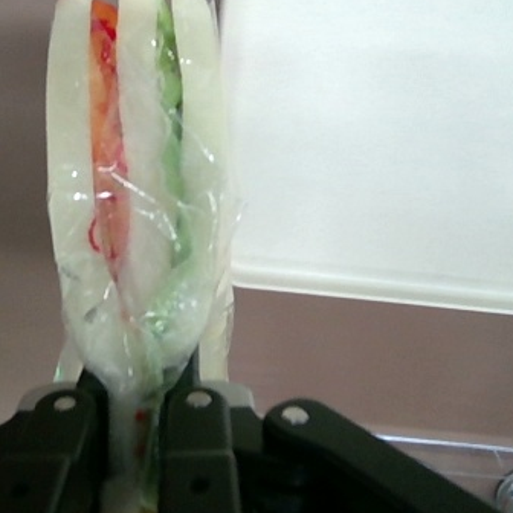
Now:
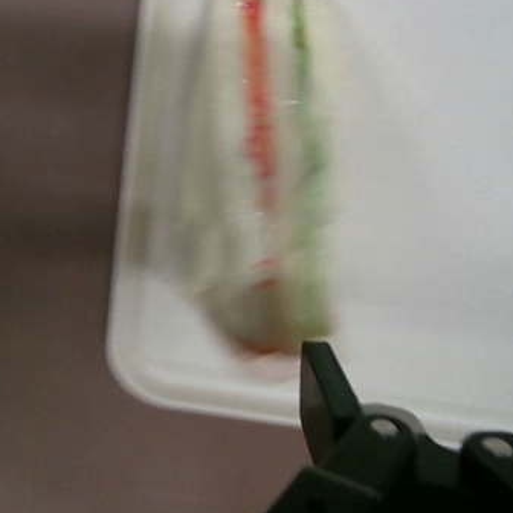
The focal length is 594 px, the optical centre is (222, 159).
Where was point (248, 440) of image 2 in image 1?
[306, 316]
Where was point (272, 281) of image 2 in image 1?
moved
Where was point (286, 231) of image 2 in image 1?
moved
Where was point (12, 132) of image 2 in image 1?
hidden
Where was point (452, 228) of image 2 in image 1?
[456, 138]
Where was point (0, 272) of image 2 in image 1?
hidden
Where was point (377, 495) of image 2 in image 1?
on the gripper
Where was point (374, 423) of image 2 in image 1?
on the gripper
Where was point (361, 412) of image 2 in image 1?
on the gripper
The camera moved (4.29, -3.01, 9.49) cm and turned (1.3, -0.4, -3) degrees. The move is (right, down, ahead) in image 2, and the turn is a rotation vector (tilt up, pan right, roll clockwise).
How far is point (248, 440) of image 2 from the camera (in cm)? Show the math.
Same point in image 1: (306, 316)
Lens distortion: small
With the camera's turn undone = (306, 316) rotated by (-1.3, 0.4, 3) degrees = (302, 335)
Shift in y = 335 - 440 = -105 px
Pixels from centre = 335 - 159 = 176 px
Depth = (focal length * move down - pixels from centre * move ahead) / shift = (594 * (-3.01) - 176 * 9.49) / (-105) = (-1787.94 - 1670.24) / (-105) = -3458.18 / (-105) = 32.9 cm
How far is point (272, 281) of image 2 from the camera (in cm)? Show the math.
Same point in image 1: it moved, so can't triangulate
Depth by eye ~ 23.1 cm
